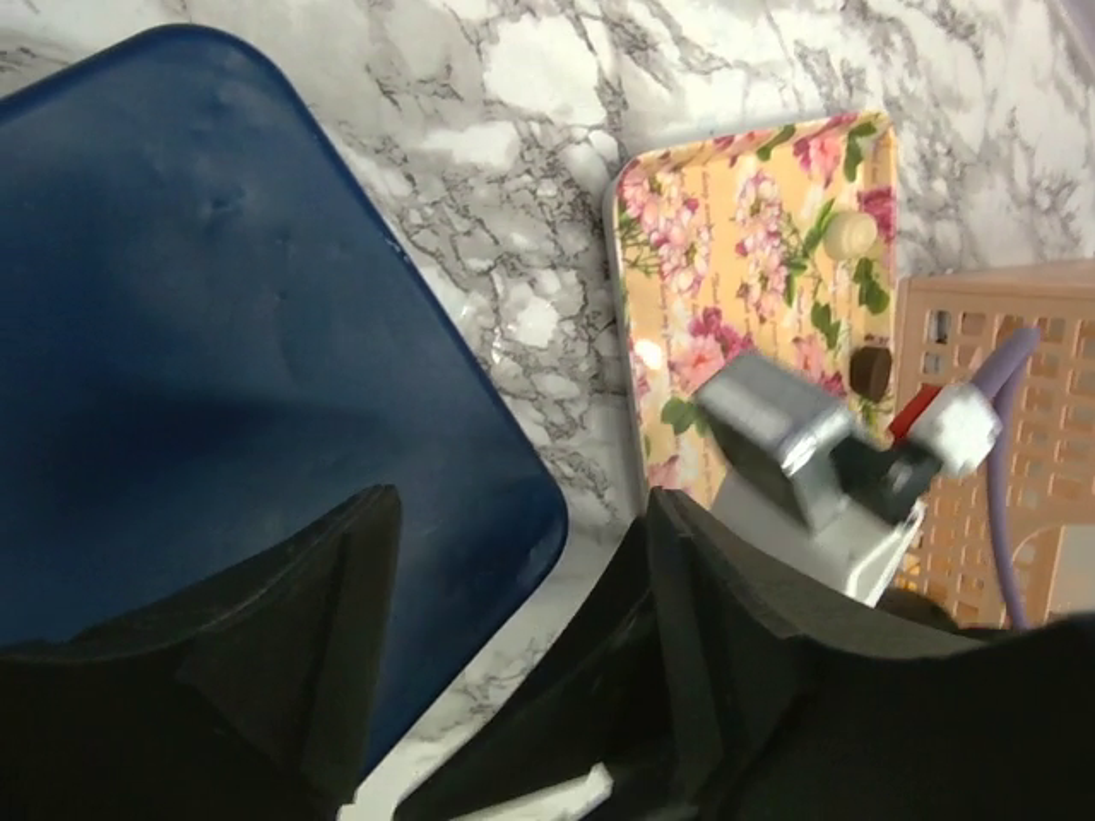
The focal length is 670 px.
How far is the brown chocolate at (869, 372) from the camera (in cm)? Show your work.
Actual size: about 3.2 cm
Edge pixels: (867, 396), (873, 345)
Size in the image = sqrt((873 - 867)^2 + (396 - 345)^2) = 51 px
Depth = focal length * actual size / size in the image = 670 * 3.2 / 51 = 42.0 cm
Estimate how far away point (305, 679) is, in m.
0.10
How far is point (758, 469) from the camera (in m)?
0.19
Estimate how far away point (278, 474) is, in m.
0.17
